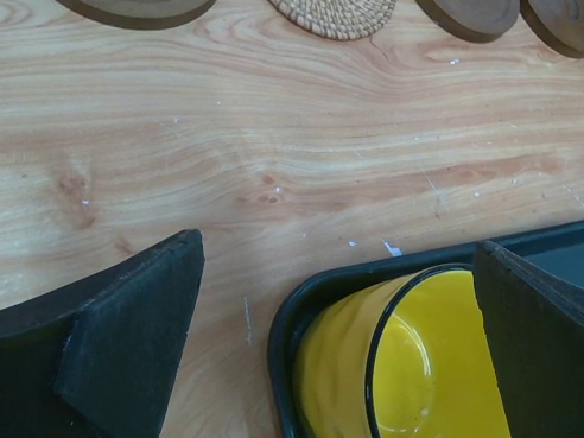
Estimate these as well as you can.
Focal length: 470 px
From the fingertips, the distance to the yellow cup comes to 125 mm.
